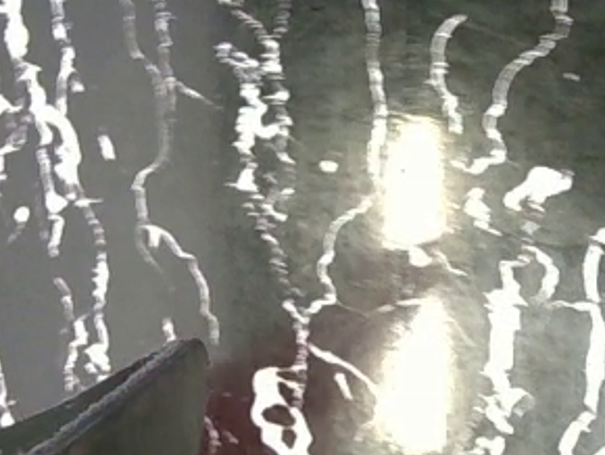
Q: Find the depth of pixel 330,201. A rough figure will do.
A: 318 mm
Q: Find the depth of pixel 301,142. A rough figure will do.
A: 319 mm
Q: Find the depth of pixel 336,276. A rough figure will do.
A: 323 mm
Q: Find the depth of pixel 409,382. A rough figure will do.
A: 318 mm
